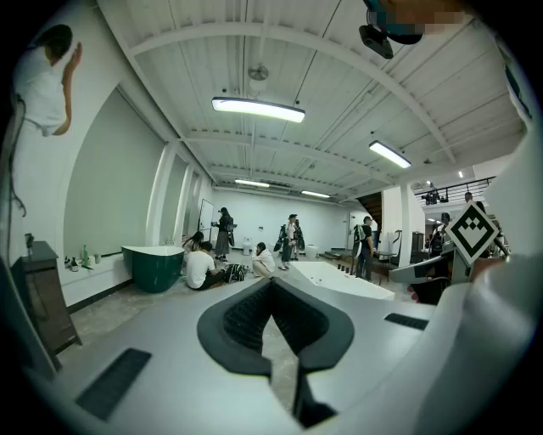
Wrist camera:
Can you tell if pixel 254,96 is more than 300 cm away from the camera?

No.

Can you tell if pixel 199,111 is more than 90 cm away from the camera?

Yes.

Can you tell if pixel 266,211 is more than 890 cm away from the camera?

No.

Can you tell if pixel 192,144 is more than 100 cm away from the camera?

Yes.

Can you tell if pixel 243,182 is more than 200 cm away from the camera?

Yes.

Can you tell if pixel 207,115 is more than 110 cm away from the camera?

Yes.

